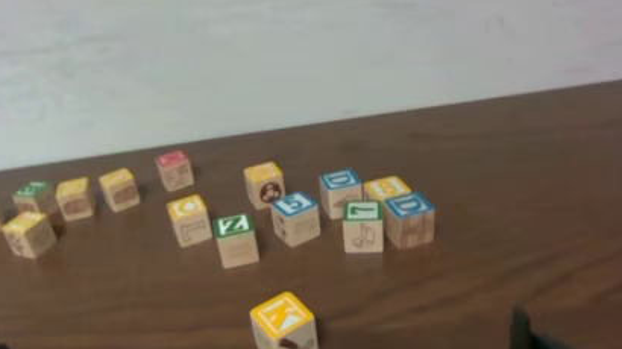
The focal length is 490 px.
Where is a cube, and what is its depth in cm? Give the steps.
Position in the image: (296, 208)
Edge pixels: (292, 193), (298, 243)
Apparent span = √((298 − 292)² + (243 − 193)²) = 50 px
Real span ≈ 4.2 cm
Depth = focal length × real span / apparent span = 490 × 4.2 / 50 = 41.2 cm
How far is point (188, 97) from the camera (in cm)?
59.0
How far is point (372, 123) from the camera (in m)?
0.594
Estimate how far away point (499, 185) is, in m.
0.440
